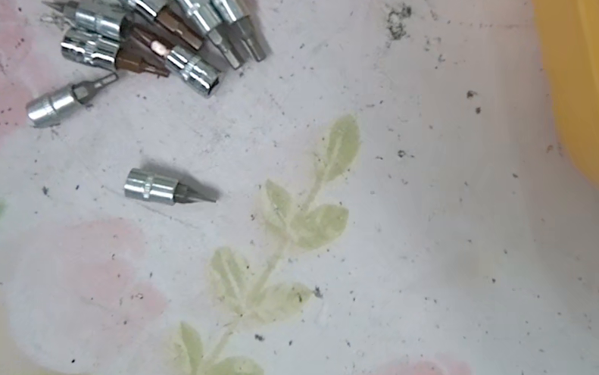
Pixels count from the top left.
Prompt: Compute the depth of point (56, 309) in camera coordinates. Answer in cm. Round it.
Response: Relative to the camera, point (56, 309) sits at a depth of 22 cm.

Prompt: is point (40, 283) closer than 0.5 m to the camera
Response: Yes.

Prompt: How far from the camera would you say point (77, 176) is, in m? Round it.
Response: The camera sees point (77, 176) at a depth of 0.21 m.

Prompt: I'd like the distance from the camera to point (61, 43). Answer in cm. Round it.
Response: In camera coordinates, point (61, 43) has a depth of 19 cm.

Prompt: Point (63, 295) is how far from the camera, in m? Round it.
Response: The z-distance from the camera to point (63, 295) is 0.22 m.

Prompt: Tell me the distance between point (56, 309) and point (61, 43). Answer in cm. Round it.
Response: Straight-line distance, point (56, 309) to point (61, 43): 10 cm.

